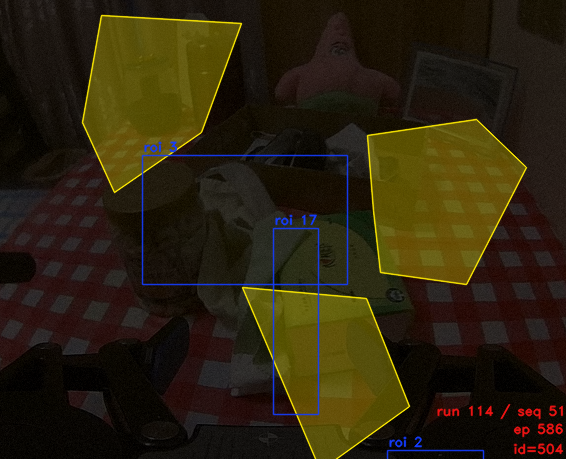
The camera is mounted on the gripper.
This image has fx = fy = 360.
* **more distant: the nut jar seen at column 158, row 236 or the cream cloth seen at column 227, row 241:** The cream cloth.
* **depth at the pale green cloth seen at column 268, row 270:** 302 millimetres.
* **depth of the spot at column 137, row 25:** 1498 millimetres.
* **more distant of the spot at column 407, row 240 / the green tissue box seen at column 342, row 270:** The spot at column 407, row 240.
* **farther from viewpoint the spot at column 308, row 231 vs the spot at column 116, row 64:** The spot at column 116, row 64.
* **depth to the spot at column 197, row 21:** 1171 millimetres.
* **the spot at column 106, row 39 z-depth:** 1521 millimetres.
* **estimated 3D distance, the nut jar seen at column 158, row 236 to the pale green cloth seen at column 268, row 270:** 104 millimetres.
